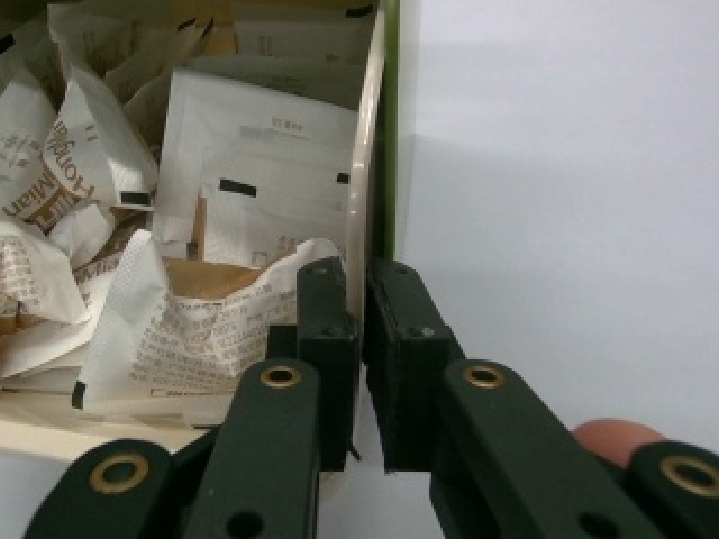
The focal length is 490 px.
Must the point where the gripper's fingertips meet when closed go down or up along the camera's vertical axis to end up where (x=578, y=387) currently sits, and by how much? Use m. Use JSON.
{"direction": "down", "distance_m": 0.033}

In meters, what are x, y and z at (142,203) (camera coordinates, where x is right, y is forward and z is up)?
(-0.057, 0.123, 0.017)

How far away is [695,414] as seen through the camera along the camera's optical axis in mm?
162

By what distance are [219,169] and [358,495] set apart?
105 mm

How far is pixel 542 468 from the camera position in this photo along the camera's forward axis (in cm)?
5.4

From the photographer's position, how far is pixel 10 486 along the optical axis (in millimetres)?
156

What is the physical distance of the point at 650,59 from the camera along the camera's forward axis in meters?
0.279

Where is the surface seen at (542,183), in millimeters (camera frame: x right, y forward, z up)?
(81, 227, 39)

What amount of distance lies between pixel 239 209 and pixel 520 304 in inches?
4.51

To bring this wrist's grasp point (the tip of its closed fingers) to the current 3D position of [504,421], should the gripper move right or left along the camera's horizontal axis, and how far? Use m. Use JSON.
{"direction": "right", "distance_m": 0.020}

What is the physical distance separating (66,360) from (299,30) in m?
0.128

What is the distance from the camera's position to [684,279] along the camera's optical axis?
19.3 cm

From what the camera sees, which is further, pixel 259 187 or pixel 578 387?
pixel 578 387

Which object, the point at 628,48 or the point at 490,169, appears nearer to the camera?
the point at 490,169

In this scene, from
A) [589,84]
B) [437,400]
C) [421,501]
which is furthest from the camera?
[589,84]

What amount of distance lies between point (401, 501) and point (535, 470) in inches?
4.21

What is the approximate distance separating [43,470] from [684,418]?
0.693 ft

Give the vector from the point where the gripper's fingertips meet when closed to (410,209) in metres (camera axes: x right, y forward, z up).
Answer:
(0.024, 0.109, 0.033)

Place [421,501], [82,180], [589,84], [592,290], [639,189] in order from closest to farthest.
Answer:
1. [82,180]
2. [421,501]
3. [592,290]
4. [639,189]
5. [589,84]

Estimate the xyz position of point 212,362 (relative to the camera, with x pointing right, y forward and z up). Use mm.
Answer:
(-28, 91, -18)

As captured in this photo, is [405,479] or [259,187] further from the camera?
[405,479]

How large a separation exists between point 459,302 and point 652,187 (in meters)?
0.105

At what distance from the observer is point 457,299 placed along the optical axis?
192 mm

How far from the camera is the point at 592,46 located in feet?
0.955

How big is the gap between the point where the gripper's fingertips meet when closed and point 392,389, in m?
0.039

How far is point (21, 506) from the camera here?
152mm

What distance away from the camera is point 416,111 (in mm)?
265
